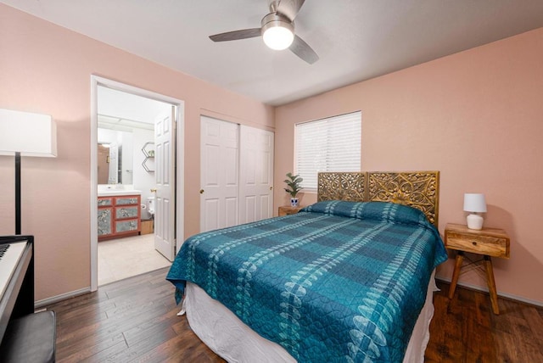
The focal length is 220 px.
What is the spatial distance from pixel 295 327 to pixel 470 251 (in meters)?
1.96

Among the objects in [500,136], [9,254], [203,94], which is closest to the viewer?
[9,254]

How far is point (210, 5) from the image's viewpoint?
5.66 ft

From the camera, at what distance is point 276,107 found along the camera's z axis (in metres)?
4.12

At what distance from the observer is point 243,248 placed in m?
1.45

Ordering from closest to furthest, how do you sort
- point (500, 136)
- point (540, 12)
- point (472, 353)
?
point (472, 353)
point (540, 12)
point (500, 136)

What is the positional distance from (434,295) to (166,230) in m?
3.27

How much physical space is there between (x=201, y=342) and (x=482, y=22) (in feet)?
11.2

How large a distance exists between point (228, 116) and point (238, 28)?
1485 millimetres

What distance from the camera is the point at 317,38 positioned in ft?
6.91

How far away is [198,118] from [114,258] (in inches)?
89.5

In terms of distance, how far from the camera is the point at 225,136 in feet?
11.2

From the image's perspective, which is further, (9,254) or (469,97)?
(469,97)

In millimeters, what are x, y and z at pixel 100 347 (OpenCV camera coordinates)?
(-1152, 1118, 1469)

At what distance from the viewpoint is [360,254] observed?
4.53 ft

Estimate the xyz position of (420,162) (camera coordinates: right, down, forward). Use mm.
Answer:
(1770, -227, 2592)

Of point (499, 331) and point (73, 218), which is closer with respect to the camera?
point (499, 331)

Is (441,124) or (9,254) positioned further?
(441,124)

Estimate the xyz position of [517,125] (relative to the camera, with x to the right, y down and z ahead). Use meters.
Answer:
(2.34, -0.54, 2.07)

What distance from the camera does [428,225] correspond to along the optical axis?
7.22 feet

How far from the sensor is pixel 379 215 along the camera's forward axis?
7.97 feet

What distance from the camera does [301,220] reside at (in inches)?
92.3

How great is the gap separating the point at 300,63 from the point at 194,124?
5.17 ft
